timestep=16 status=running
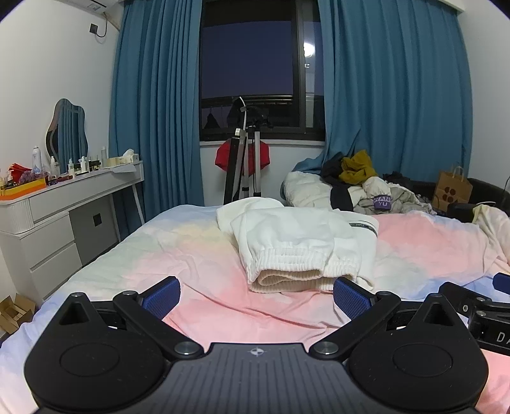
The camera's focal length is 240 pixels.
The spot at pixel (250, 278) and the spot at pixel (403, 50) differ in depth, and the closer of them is the spot at pixel (250, 278).
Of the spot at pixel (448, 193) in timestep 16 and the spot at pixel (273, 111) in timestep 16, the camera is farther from the spot at pixel (273, 111) in timestep 16.
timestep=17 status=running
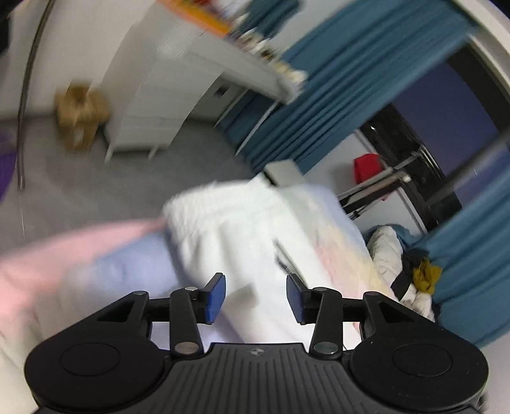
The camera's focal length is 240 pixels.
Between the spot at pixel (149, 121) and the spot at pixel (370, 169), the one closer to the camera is the spot at pixel (149, 121).
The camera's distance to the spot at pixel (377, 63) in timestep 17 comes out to 1.4 m.
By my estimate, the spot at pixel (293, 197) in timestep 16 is 1.3 m from the camera.
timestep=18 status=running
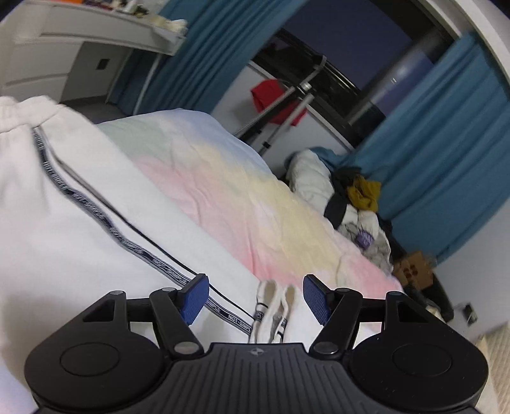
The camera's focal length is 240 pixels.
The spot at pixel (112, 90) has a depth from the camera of 1.4 m.
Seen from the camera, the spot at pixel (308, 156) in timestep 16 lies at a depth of 1.7 m.
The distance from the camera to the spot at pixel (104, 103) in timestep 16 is 1.7 m.
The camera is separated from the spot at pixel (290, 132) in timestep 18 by 1.6 m.
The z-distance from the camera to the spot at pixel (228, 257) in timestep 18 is 0.3 m.
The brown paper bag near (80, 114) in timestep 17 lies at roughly 0.8 m from the camera.
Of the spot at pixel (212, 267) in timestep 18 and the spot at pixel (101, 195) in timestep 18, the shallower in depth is the spot at pixel (101, 195) in timestep 18.
